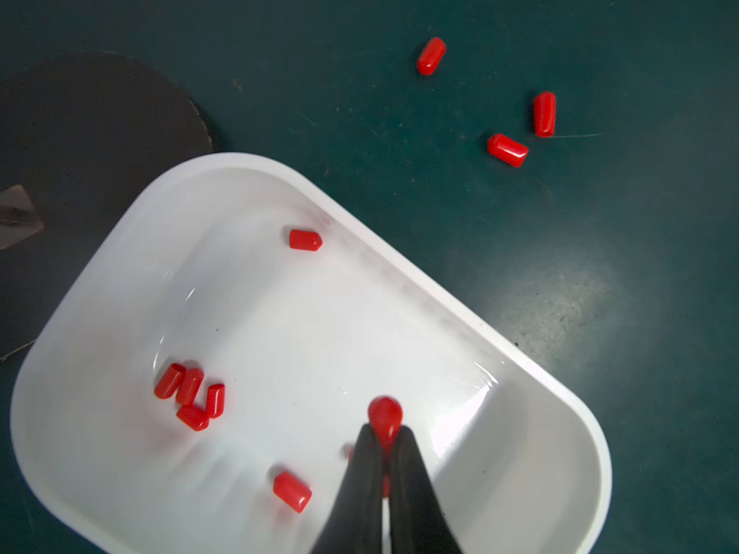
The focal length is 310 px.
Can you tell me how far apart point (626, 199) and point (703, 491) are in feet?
0.659

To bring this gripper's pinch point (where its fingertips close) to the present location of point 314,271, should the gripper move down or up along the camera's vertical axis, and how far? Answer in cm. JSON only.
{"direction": "up", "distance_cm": 5.1}

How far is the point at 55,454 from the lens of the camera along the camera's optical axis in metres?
0.137

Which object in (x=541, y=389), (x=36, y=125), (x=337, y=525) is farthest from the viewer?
(x=36, y=125)

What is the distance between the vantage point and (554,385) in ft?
0.432

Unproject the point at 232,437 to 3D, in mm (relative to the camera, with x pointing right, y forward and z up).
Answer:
(-83, 197, -91)

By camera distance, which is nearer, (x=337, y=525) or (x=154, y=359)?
(x=337, y=525)

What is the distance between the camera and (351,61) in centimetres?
18.4

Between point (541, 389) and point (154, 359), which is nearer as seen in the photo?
point (541, 389)

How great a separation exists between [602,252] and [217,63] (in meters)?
0.262

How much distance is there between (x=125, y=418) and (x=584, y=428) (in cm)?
22.9

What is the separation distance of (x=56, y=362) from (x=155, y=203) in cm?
7.3

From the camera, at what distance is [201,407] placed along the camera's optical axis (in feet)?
0.639

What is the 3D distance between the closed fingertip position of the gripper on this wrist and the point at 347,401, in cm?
10.4

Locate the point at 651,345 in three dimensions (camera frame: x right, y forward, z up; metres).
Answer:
(0.192, 0.199, -0.043)

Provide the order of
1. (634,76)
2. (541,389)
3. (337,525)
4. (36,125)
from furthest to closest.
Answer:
(634,76) > (36,125) > (541,389) > (337,525)

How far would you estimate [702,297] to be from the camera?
19.8 cm

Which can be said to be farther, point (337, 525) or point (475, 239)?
point (475, 239)

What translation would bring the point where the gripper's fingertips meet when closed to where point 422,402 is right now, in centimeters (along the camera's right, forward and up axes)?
(2.8, 10.0, -2.6)

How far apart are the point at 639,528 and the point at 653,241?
0.186 m

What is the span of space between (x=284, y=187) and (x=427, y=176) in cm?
9.0

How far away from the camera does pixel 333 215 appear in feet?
0.422

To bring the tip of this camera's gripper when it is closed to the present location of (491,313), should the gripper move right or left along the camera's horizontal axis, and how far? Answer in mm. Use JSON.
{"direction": "right", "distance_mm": 72}

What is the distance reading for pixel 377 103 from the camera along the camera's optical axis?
18.6 cm

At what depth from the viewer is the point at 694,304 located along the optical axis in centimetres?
19.8

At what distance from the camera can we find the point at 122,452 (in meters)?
0.166

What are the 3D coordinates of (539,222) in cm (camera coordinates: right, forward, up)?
(11.0, 19.3, 3.3)
